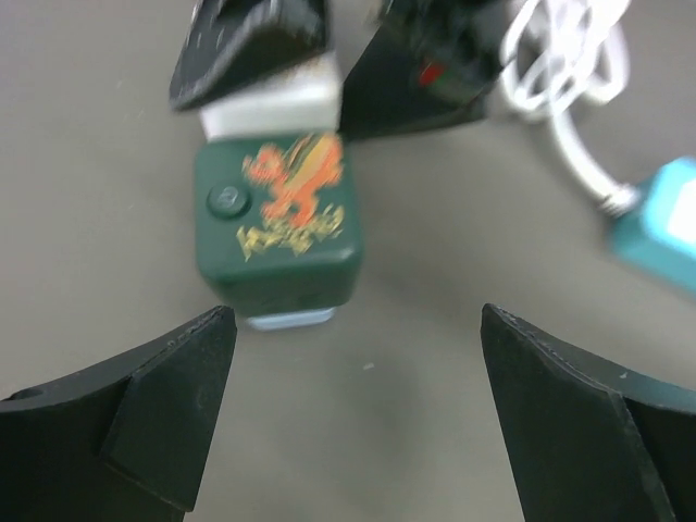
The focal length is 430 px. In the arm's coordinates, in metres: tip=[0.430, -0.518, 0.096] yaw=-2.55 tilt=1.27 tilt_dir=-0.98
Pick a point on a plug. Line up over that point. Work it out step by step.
Plug: pixel (654, 238)
Spot straight below the gripper: (358, 353)
Error right in the picture ≈ 0.148 m
Error up in the picture ≈ 0.052 m
Picture right, in the arm's axes = (cos(yaw), sin(yaw)) = (cos(-2.55), sin(-2.55)) = (-0.830, -0.558)
Picture up, in the arm's axes = (-sin(yaw), cos(yaw)) = (0.558, -0.830)
Move = error right × picture right + error up × picture up = 0.148 × (-0.830, -0.558) + 0.052 × (0.558, -0.830) = (-0.094, -0.126) m
New position = tip + move = (0.430, -0.518) + (-0.094, -0.126) = (0.336, -0.644) m
Distance to move = √((-0.094)² + (-0.126)²) = 0.157 m
Lined up already (within 0.02 m)? 0.157 ≥ 0.02, so no
